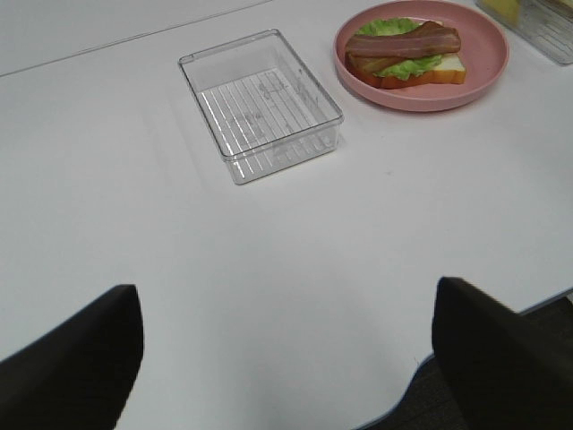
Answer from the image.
From where the picture was taken, the spot at 569,111 is about 50.0cm away.
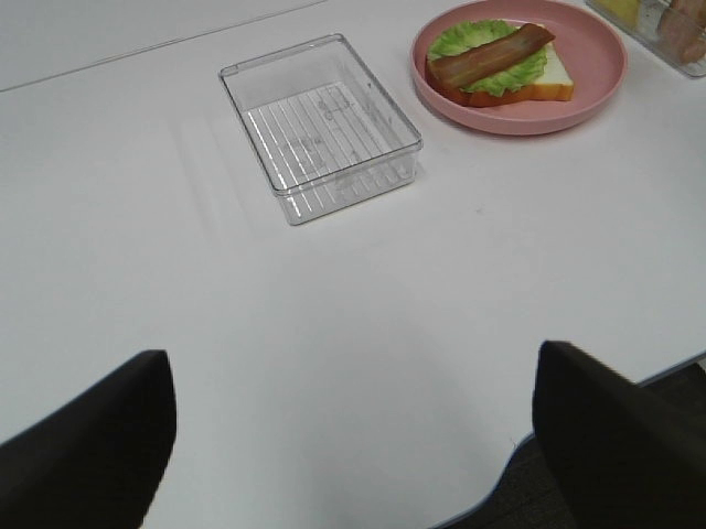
From where the picture was taken, the spot at 459,180 is about 48.8cm away.
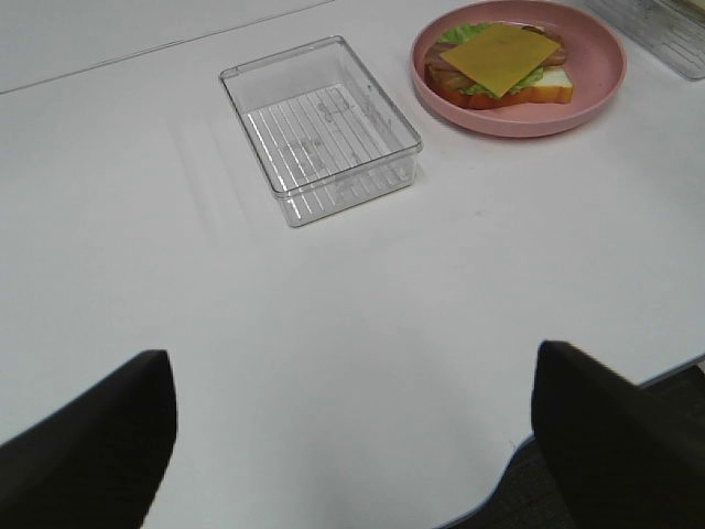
From where the picture was taken, the spot at 447,313 is about 40.5cm away.
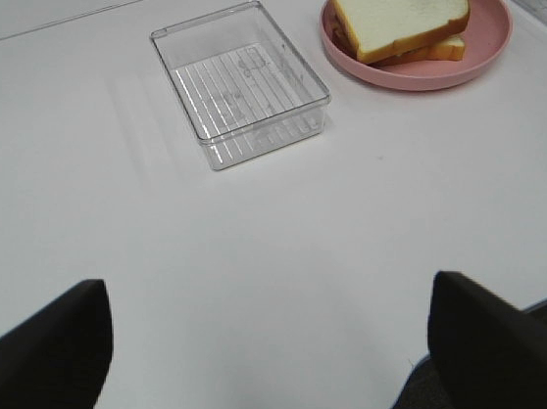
From where the picture was taken, the spot at 255,169 is about 46.6cm away.
